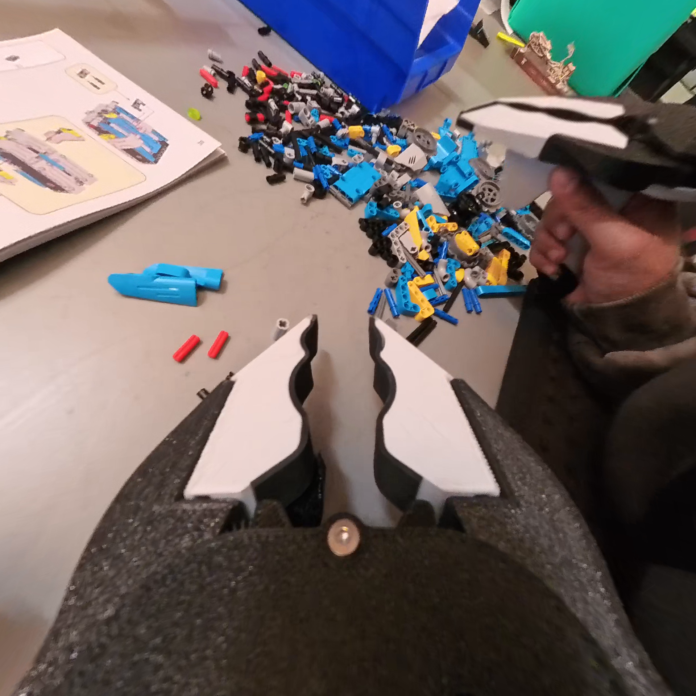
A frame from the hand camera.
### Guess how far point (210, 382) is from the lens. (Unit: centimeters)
15.1

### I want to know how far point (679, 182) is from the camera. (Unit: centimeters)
16.1

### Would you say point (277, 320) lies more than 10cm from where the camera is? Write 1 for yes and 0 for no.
1

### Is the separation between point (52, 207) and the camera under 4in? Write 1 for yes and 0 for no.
0

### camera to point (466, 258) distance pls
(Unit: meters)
0.270

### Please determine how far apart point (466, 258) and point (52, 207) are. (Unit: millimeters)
285

